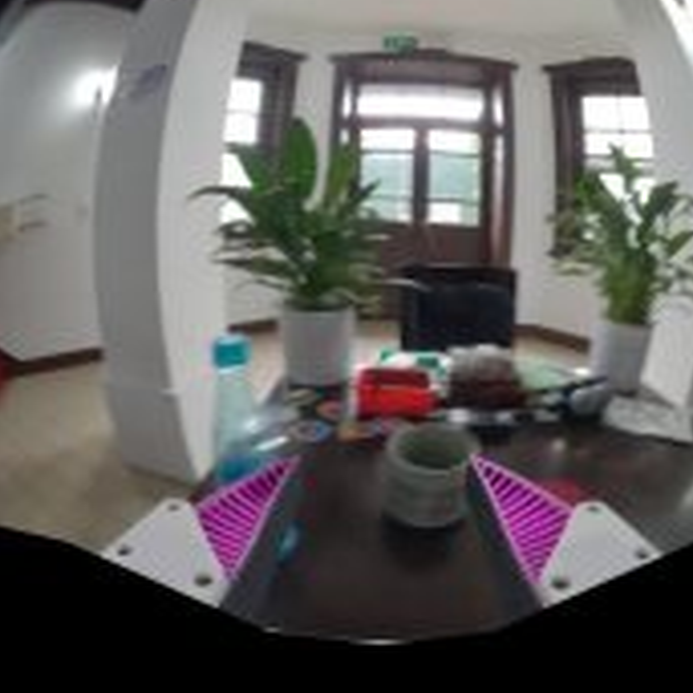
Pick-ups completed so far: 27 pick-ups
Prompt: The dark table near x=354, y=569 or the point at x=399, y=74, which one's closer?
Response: dark table near x=354, y=569

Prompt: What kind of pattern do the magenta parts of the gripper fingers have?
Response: They have a row of parallel ribs with gaps between them.

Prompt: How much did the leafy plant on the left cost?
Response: The photo can't tell me what that plant cost.

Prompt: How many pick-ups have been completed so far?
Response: 27 pick-ups

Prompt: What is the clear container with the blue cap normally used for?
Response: Holding drinks

